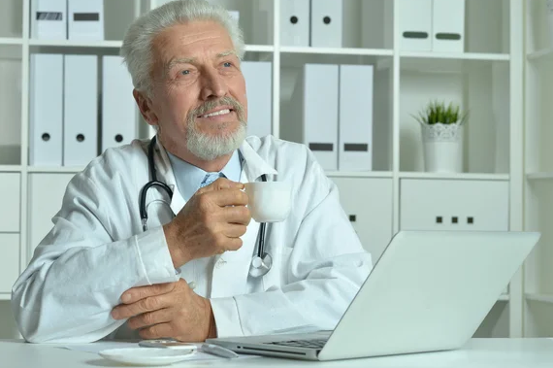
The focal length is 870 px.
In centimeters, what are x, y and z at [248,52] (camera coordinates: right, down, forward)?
(-10, -48, 322)

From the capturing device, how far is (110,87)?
299 cm

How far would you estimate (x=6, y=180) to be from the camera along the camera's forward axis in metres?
2.99

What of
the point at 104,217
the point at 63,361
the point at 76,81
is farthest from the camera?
the point at 76,81

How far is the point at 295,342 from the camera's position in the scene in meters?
1.25

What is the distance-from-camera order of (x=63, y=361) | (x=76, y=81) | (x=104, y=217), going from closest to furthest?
(x=63, y=361), (x=104, y=217), (x=76, y=81)

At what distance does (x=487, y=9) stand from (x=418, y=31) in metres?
0.50

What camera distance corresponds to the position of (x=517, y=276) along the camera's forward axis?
3257 mm

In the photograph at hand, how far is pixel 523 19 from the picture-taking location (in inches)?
130

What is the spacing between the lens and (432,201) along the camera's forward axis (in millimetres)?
3194

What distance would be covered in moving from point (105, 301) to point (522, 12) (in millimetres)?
2367

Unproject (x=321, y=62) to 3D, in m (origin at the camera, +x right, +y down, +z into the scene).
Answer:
(0.17, -0.47, 3.36)

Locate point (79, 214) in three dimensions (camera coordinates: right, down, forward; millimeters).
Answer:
(-386, 59, 1708)

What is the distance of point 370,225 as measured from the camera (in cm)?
314

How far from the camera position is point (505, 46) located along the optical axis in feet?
10.9

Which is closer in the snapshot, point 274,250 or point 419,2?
point 274,250

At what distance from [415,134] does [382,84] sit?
31cm

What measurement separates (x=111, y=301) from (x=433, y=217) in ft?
6.32

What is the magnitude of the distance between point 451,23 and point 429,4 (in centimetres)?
11

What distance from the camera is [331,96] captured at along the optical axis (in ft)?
10.2

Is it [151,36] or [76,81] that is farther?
[76,81]

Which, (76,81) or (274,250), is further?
(76,81)

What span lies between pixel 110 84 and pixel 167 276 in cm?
167
